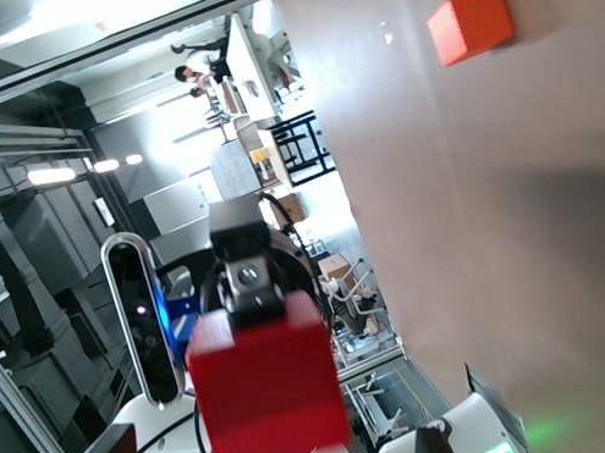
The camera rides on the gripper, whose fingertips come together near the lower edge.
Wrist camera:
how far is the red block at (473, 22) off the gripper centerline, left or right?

Right by 0.155 m.

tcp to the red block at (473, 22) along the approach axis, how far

About 0.275 m.

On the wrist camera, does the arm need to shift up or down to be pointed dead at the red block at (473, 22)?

Up.

